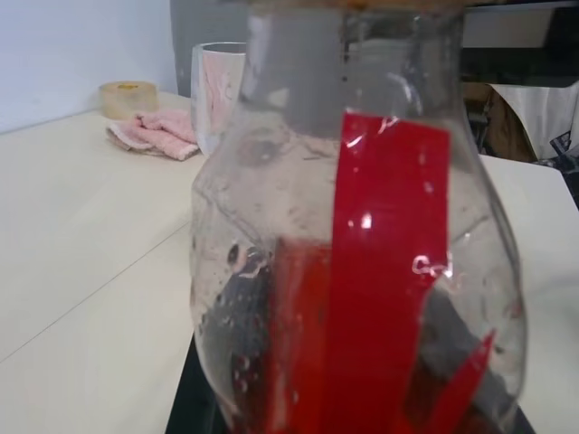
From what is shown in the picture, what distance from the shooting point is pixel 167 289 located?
29.2 cm

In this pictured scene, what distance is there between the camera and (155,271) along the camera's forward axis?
309 millimetres

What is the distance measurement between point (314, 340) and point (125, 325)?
9.26 inches

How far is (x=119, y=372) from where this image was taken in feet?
0.748

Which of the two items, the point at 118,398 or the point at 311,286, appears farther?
the point at 118,398

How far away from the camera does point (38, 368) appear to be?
8.94 inches

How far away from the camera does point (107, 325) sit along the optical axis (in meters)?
0.258

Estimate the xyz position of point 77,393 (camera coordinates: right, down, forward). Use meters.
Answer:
(-0.128, 0.106, 0.214)

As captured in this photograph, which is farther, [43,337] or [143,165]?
[143,165]

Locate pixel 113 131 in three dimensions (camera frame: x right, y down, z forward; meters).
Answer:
(-0.254, -0.128, 0.515)

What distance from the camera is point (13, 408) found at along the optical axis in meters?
0.205

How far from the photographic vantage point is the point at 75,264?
0.310 metres

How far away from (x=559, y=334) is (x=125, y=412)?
0.301m

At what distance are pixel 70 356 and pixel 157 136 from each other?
13.30 inches

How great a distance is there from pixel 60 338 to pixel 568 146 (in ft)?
4.789

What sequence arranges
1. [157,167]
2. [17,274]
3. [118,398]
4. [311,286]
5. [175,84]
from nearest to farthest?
[311,286] → [118,398] → [17,274] → [157,167] → [175,84]

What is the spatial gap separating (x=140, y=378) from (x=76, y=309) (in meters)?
0.086

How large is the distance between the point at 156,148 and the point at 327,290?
47.4 centimetres

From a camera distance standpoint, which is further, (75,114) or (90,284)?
(75,114)

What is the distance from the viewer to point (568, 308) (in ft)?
0.925

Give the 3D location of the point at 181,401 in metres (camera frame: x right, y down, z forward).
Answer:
(-0.020, 0.034, 0.065)

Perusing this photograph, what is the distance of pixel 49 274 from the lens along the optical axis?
298mm

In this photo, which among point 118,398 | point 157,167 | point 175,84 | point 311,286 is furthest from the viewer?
point 175,84
